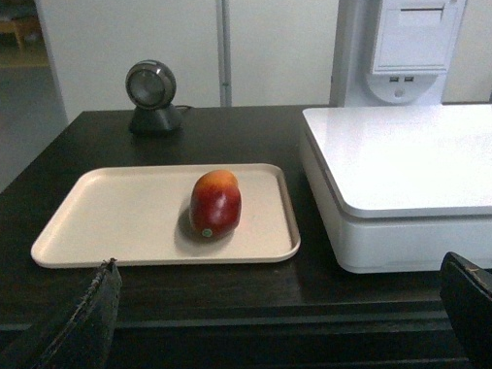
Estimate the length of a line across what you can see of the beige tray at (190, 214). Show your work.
True span ~ 30.4 cm
Edge pixels: (51, 218), (292, 212)
Span in pixels = sqrt((292 - 51)**2 + (218 - 212)**2) = 241 px
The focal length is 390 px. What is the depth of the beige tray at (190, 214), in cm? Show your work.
Distance from the camera = focal length * true span / span in pixels = 390 * 30.4 / 241 = 49.2 cm
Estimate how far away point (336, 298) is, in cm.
37.9
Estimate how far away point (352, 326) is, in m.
0.384
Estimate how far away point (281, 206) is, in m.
0.517
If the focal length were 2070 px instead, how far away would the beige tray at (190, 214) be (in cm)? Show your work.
Distance from the camera = focal length * true span / span in pixels = 2070 * 30.4 / 241 = 261.1 cm
